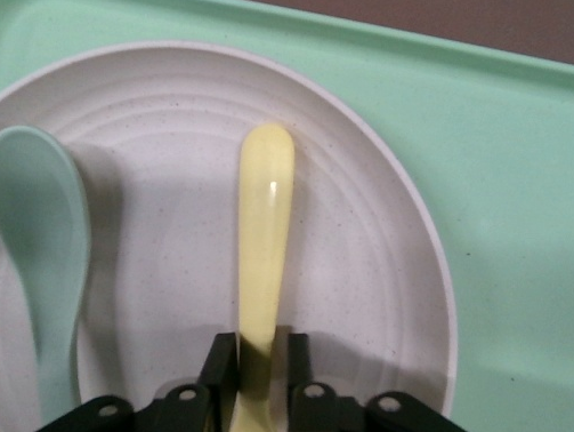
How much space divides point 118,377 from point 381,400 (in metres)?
0.108

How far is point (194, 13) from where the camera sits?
0.572 ft

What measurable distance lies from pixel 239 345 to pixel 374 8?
14.0cm

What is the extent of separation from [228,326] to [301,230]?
46 mm

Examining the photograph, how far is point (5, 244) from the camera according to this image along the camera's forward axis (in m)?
0.159

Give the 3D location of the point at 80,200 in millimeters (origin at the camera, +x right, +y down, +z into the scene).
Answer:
(-73, -6, 157)

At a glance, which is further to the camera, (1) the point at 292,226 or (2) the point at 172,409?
(1) the point at 292,226

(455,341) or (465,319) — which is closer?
(455,341)

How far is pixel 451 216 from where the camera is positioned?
16.8 cm

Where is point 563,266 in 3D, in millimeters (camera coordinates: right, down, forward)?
(104, 19, 164)

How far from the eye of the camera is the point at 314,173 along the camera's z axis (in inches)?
6.63

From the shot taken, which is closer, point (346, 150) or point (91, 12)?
point (346, 150)

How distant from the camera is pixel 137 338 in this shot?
0.568ft

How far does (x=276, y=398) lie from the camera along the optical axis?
161mm

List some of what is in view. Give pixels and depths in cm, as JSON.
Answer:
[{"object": "pale-yellow fork", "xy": [264, 221], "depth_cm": 15.4}, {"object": "round beige-white plate", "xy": [380, 266], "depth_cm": 16.7}, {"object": "grey-green spoon", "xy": [38, 230], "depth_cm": 15.9}]

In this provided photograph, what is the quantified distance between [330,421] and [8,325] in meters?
0.136

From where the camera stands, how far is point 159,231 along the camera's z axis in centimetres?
17.3

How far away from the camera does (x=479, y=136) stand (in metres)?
0.167
